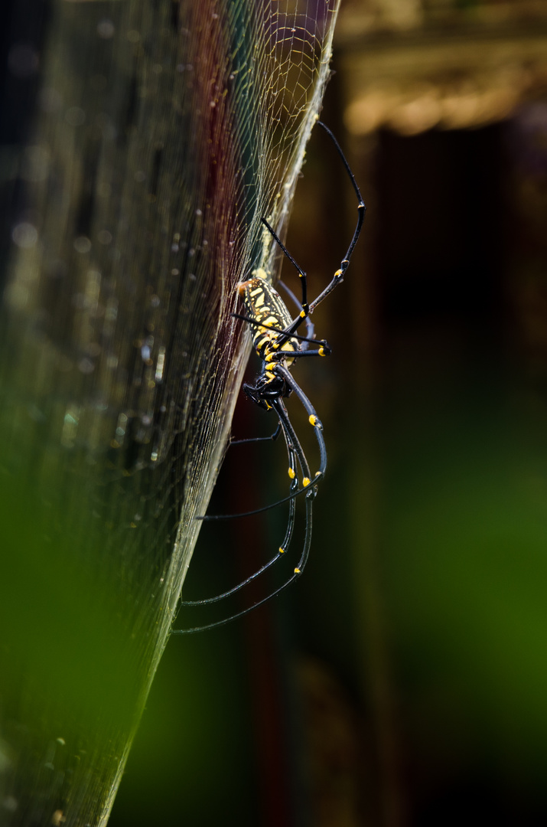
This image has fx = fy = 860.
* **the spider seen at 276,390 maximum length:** 14.0 centimeters.
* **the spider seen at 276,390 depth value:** 25.1 centimeters.
